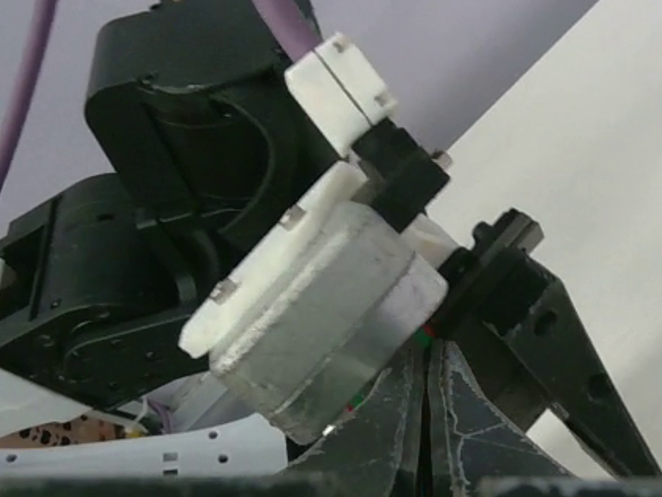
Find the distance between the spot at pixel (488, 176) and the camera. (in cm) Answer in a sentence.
Looking through the camera, the spot at pixel (488, 176) is about 61.2 cm away.
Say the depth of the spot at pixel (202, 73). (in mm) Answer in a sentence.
Seen from the camera, the spot at pixel (202, 73) lies at a depth of 186 mm.
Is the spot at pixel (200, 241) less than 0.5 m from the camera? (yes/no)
Yes
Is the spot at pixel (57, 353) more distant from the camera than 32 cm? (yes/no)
No
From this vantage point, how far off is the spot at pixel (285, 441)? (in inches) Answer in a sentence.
The spot at pixel (285, 441) sits 16.4 in from the camera.
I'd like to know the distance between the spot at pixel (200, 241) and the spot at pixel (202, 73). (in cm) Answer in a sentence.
The estimated distance from the spot at pixel (202, 73) to the spot at pixel (200, 241) is 6.2 cm.
